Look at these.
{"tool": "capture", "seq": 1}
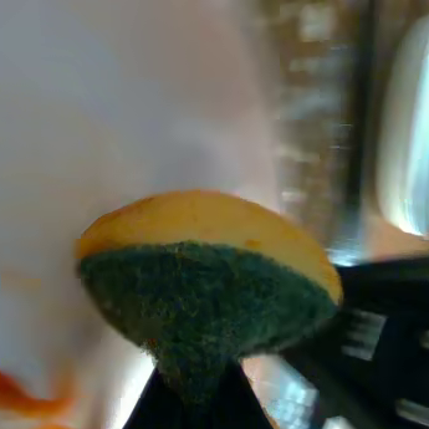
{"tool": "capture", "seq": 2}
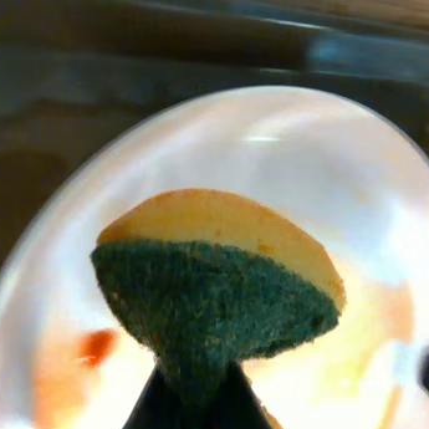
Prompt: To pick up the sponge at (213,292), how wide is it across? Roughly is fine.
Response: ~0.04 m.

